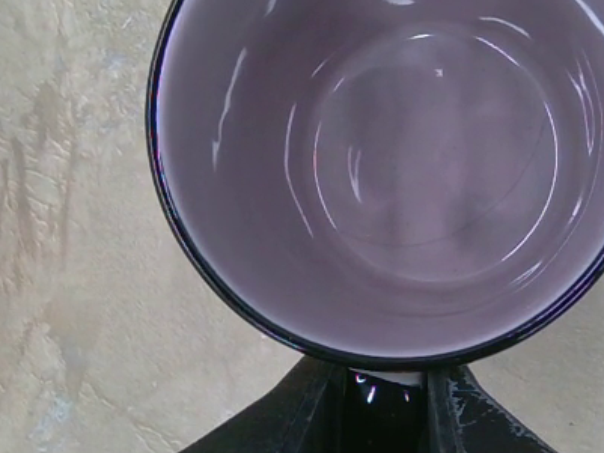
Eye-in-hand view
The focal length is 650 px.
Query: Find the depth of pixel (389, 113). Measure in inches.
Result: 6.0 inches.
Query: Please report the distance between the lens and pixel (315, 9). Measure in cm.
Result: The depth is 13.9 centimeters.
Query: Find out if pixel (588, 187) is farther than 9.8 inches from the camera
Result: no
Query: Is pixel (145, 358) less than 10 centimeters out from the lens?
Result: no
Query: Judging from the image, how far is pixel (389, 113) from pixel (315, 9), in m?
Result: Around 0.029 meters.
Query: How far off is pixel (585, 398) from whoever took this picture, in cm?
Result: 18.3 centimeters or so.
